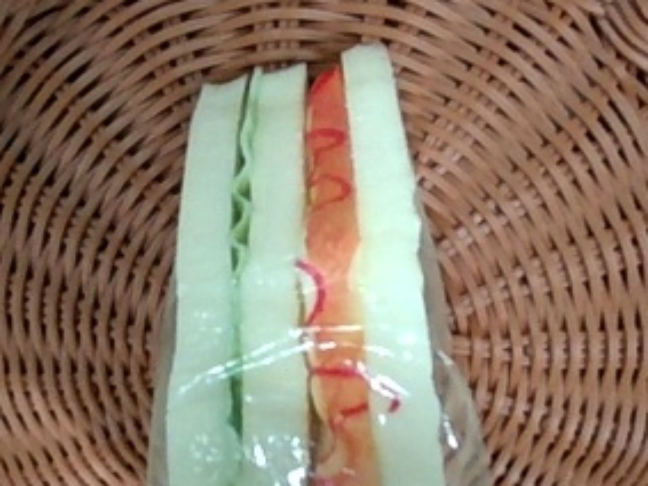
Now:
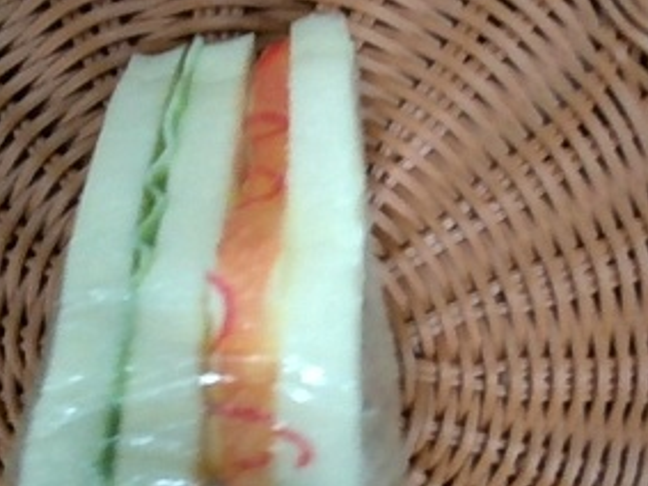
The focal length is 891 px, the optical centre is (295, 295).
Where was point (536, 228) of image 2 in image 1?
[552, 220]
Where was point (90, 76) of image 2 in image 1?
[169, 103]
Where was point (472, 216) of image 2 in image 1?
[498, 212]
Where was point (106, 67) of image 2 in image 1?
[182, 94]
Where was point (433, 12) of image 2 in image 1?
[460, 40]
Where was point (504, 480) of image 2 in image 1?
[530, 438]
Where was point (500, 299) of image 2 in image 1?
[523, 282]
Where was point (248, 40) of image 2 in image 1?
[301, 68]
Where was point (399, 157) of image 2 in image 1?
[434, 163]
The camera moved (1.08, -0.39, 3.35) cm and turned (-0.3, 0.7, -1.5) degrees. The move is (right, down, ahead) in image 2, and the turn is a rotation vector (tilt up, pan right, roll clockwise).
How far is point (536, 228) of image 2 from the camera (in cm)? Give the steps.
Same point in image 1: (552, 220)
Lens distortion: small
With the camera's turn undone = (552, 220) rotated by (0.3, -0.7, 1.5) degrees = (542, 222)
Shift in x = 542 − 536 = 6 px, too small to triangulate
Depth ≈ 19.6 cm
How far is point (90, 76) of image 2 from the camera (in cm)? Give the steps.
Same point in image 1: (169, 103)
Lens distortion: small
With the camera's turn undone = (169, 103) rotated by (0.3, -0.7, 1.5) degrees = (163, 94)
Shift in x = 163 − 90 = 73 px
Pixels from centre = 163 − 295 = -132 px
Depth = (focal length × move right − pixels from centre × move ahead) ÷ shift = (891 × 1.08 − (-132) × 3.35) ÷ 73 = (962.28 − (-442.2)) ÷ 73 = 1404.48 ÷ 73 = 19.2 cm
